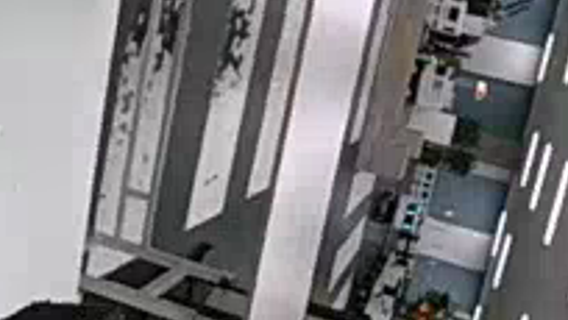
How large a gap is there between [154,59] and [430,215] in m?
11.77

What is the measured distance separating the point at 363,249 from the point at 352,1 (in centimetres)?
885.6

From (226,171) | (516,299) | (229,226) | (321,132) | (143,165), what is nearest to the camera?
(321,132)

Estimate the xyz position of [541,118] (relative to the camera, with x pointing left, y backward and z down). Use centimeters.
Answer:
(-529.9, -1186.5, -85.5)

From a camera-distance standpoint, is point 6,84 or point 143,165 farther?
point 143,165

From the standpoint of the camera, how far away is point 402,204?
1231.0 centimetres

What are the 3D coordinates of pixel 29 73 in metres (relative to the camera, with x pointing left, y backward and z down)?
(0.199, -0.497, -0.069)

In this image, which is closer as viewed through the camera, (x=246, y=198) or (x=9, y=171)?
(x=9, y=171)

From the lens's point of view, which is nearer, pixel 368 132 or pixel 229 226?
pixel 229 226

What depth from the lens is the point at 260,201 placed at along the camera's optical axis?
3.78 metres

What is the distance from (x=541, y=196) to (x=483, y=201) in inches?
118.97

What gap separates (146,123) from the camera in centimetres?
220.5

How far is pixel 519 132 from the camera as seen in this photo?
41.522 feet

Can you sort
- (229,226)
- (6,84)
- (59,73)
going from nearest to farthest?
1. (6,84)
2. (59,73)
3. (229,226)

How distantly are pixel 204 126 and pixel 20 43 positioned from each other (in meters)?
2.24

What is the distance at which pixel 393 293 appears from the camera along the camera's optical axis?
36.186ft

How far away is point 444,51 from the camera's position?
32.515ft

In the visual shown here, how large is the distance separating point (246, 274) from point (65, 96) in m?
3.36

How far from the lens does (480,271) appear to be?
1296.3 centimetres

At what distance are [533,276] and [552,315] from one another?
1867 millimetres

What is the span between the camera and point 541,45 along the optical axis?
12.44m

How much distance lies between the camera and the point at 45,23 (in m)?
0.50

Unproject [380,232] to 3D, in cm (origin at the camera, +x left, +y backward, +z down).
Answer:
(-182.1, -1124.1, 133.9)
